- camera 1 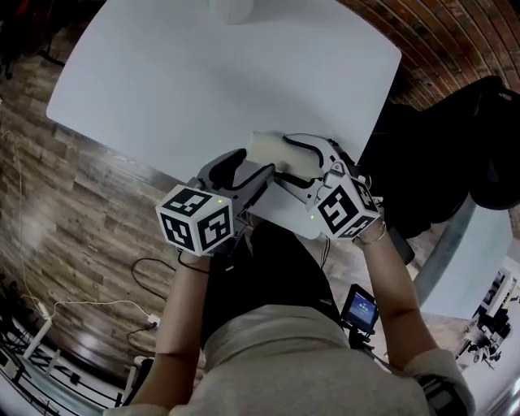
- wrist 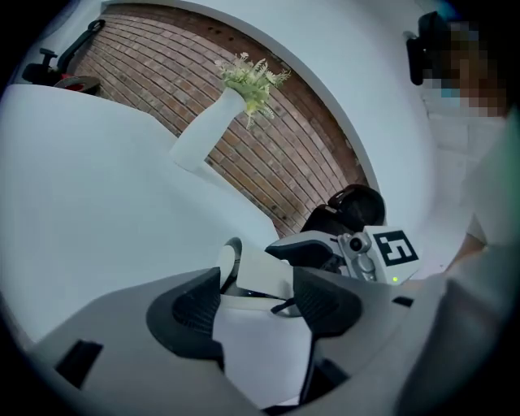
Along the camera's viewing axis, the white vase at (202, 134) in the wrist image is 267 mm out.
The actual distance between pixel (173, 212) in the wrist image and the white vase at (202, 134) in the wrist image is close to 219 mm.
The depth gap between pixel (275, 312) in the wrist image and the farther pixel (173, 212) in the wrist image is 58 mm.
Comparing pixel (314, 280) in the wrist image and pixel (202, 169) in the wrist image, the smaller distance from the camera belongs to pixel (314, 280) in the wrist image.
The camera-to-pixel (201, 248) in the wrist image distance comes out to 159 mm.
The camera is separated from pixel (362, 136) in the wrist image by 534 mm.
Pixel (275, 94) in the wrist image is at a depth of 527 mm.
